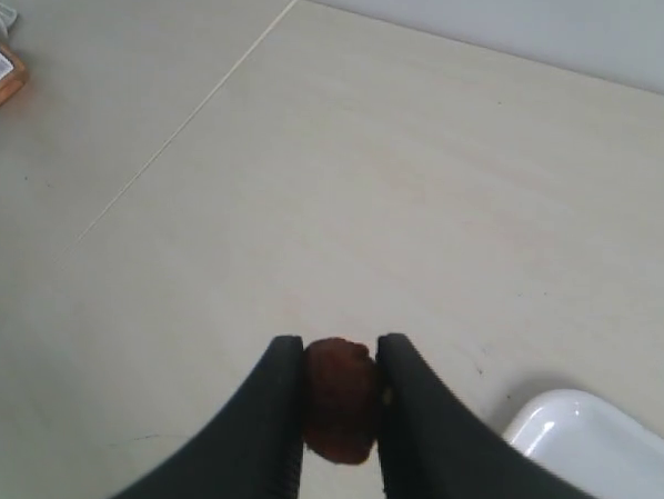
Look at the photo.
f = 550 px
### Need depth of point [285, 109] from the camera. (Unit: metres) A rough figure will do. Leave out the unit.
0.56

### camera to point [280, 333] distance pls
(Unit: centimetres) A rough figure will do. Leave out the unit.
43

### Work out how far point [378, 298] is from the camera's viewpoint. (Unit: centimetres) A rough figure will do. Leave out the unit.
41

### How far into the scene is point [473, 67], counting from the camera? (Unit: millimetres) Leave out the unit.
469

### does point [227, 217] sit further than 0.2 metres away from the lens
Yes.

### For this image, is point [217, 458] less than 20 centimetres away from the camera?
Yes.

